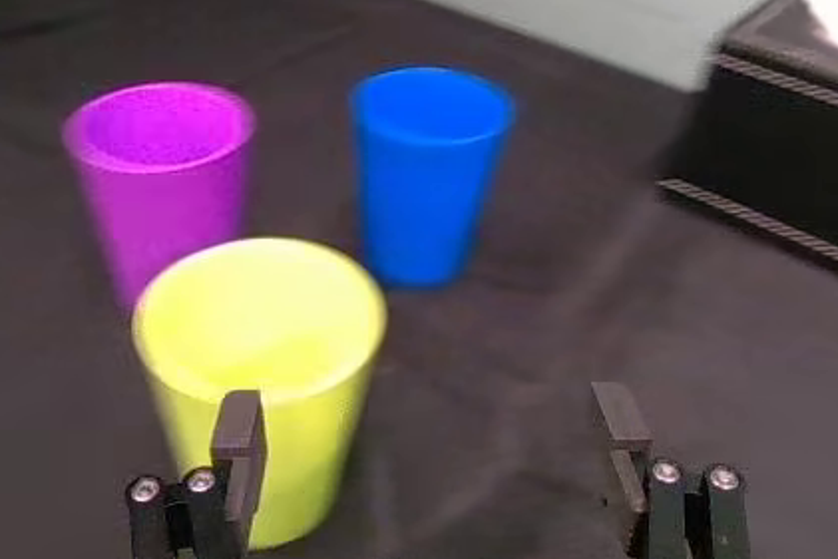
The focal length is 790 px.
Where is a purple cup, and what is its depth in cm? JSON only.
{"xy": [158, 152], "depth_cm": 32.9}
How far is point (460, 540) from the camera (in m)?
0.256
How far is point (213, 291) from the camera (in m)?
0.238
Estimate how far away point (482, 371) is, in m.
0.316
